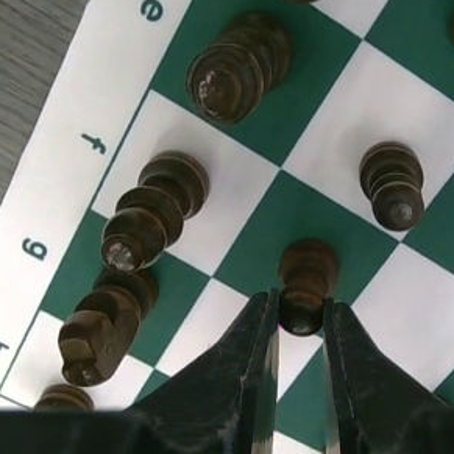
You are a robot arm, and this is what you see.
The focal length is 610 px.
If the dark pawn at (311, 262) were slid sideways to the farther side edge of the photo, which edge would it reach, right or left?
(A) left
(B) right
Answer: A
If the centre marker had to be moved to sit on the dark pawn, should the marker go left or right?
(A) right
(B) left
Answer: A
